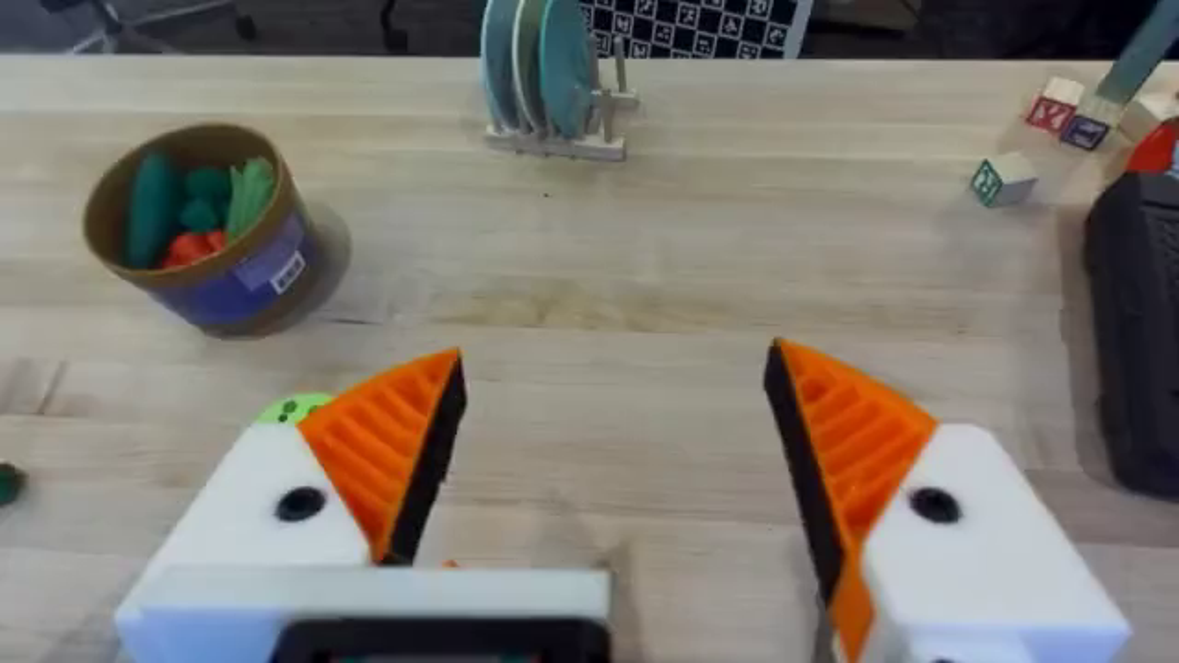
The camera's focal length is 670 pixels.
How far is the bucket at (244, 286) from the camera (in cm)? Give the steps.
True size ~ 15.7 cm
Opposite edges: (135, 152), (291, 308)
Size in pixels = sqrt((291 - 135)**2 + (308 - 152)**2) = 221 px
Distance = focal length * true size / size in pixels = 670 * 15.7 / 221 = 47.6 cm
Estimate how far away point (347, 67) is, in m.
0.684
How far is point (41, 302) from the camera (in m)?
0.547
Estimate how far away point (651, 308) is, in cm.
51.7
